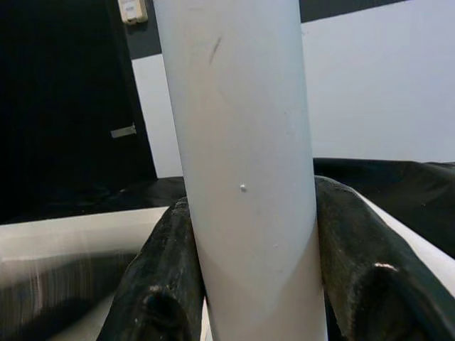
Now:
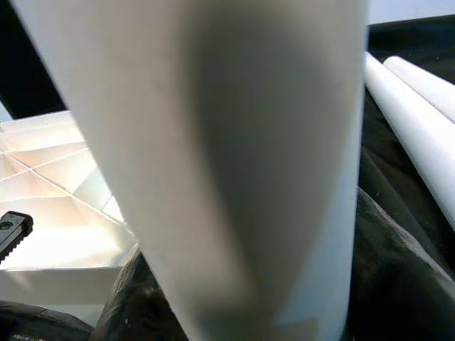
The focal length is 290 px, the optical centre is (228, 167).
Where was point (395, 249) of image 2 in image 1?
on the gripper
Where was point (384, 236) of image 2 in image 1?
on the gripper
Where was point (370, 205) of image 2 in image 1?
on the gripper
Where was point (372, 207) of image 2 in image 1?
on the gripper
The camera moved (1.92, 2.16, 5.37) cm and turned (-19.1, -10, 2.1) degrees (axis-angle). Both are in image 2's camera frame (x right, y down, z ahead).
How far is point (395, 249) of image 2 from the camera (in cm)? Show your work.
Same point in image 1: it moves with the camera, so can't triangulate
Depth by eye ≈ 6.1 cm
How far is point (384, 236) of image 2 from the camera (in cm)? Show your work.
Same point in image 1: it moves with the camera, so can't triangulate
Depth by eye ≈ 6.3 cm
